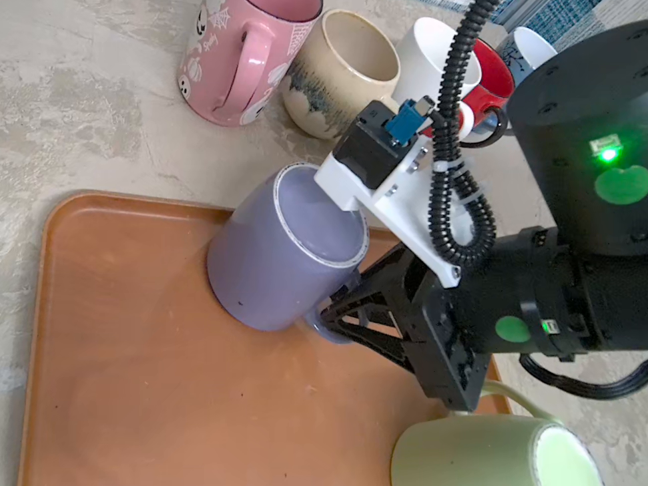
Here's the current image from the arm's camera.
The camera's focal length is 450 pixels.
ok so the purple mug @ x=272, y=266 and the surface at x=633, y=9, which one is further away from the camera in this shot the surface at x=633, y=9
ok so the surface at x=328, y=440 and the surface at x=3, y=264, which one is further away from the camera in this shot the surface at x=328, y=440
ok so the surface at x=518, y=431 and the surface at x=105, y=113, which one is further away from the camera in this shot the surface at x=105, y=113
How far off is the purple mug @ x=272, y=266 from the surface at x=633, y=9? (Unit: mm) A rough figure will do. 760 millimeters
What's the range from the camera to the surface at x=237, y=394? (Unit: mm) A rough figure will do. 301 millimeters
